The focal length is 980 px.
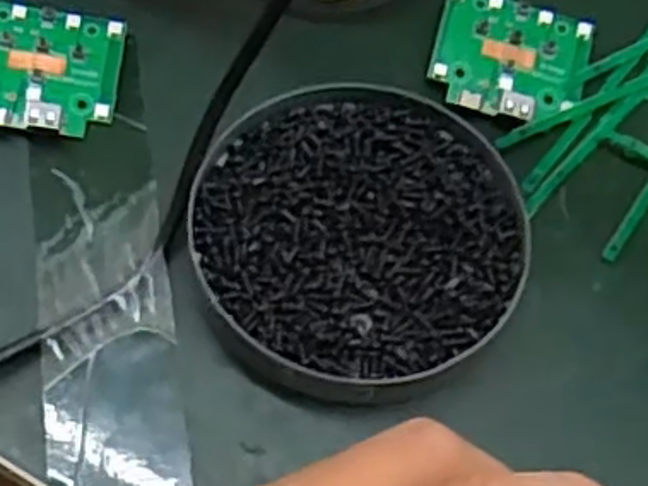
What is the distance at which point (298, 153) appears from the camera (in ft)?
1.129

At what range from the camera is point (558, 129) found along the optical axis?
38.2 centimetres

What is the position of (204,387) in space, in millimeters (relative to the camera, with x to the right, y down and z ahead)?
(-39, 47, 321)

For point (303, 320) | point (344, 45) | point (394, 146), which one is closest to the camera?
point (303, 320)

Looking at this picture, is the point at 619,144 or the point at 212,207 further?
the point at 619,144

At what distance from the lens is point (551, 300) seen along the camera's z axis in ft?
1.144

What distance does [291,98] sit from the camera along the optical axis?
0.369 m

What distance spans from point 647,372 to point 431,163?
0.101 meters

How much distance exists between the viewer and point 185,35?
38.3 centimetres

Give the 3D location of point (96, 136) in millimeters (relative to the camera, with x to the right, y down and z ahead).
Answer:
(-85, -40, 363)

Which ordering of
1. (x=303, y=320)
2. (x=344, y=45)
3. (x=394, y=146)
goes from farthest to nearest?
(x=344, y=45)
(x=394, y=146)
(x=303, y=320)

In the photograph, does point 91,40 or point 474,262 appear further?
point 91,40

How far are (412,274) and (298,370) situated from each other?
52mm

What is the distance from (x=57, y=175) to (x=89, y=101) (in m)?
0.032

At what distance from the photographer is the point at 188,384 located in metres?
0.321

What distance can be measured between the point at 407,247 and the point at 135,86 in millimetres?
124

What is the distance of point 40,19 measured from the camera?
37.5 centimetres

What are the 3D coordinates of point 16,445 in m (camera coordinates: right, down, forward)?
(-0.096, 0.063, 0.301)

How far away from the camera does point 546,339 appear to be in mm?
342

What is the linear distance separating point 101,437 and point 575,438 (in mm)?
154

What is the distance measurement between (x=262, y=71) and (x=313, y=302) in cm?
10.5

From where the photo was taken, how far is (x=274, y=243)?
327mm

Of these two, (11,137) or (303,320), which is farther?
(11,137)
